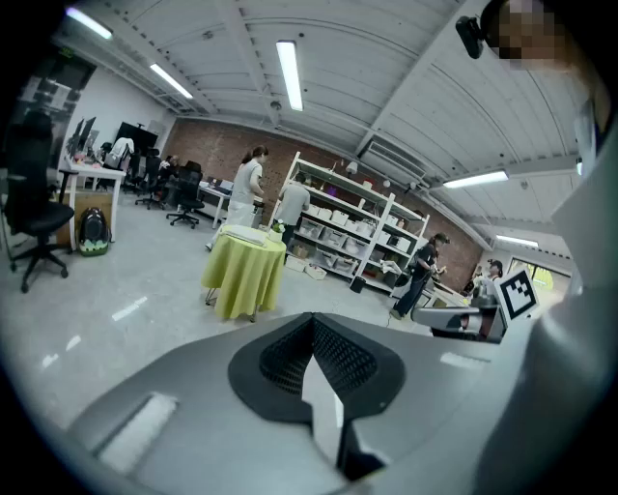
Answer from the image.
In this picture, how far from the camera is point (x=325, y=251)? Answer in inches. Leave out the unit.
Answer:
109.4
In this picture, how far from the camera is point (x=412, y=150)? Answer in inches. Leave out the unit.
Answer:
83.2
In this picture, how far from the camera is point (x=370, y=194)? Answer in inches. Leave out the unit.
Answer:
108.2
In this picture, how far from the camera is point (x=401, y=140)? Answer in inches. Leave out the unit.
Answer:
81.8
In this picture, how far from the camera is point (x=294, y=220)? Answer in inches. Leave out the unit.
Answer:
91.3
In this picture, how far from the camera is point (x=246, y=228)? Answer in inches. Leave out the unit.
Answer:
44.7
